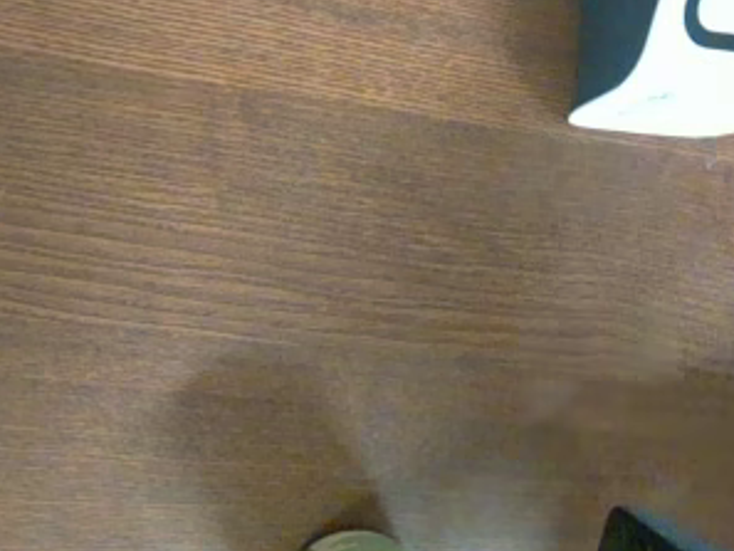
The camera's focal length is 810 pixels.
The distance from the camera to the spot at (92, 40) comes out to 0.307 m.
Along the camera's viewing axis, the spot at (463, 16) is 0.369 m out.
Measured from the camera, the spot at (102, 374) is 0.314 m away.
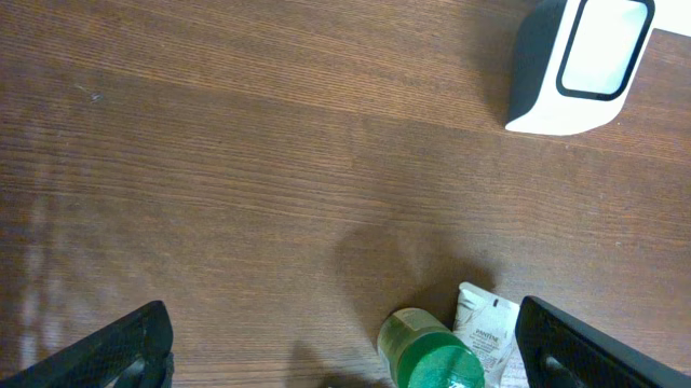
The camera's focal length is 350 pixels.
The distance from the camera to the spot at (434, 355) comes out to 0.271 m.
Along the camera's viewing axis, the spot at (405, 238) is 0.349 m out.
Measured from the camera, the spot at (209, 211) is 0.312 m away.
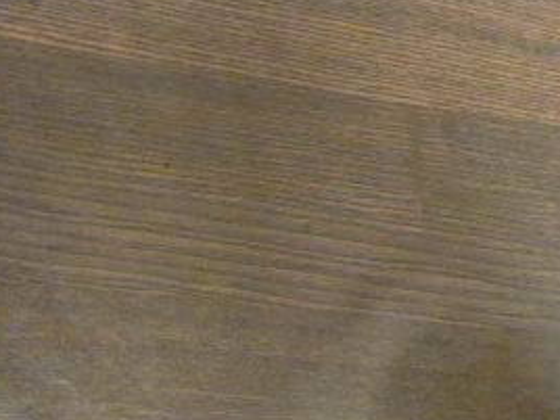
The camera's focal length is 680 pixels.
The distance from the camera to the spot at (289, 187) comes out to 0.329 m.
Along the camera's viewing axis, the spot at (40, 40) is 0.332 m out.
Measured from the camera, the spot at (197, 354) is 0.326 m away.
